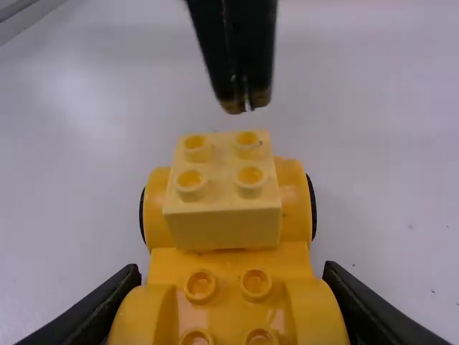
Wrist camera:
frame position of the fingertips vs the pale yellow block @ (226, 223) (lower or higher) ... lower
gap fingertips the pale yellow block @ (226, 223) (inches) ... 1
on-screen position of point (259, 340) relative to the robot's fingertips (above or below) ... below
